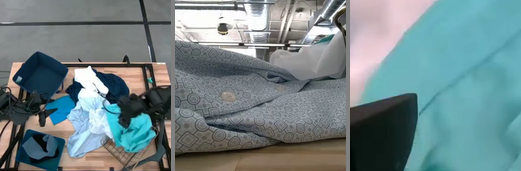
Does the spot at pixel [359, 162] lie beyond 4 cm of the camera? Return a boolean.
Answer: true
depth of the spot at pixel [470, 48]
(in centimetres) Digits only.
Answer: 17.0
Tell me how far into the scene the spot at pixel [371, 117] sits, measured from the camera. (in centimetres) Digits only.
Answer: 7.1
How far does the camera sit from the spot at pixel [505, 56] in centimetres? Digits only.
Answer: 17.1
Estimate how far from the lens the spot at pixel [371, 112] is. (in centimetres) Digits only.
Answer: 7.4
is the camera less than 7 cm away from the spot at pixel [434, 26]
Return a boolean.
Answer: false
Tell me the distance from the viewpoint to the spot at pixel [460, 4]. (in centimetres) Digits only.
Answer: 17.1
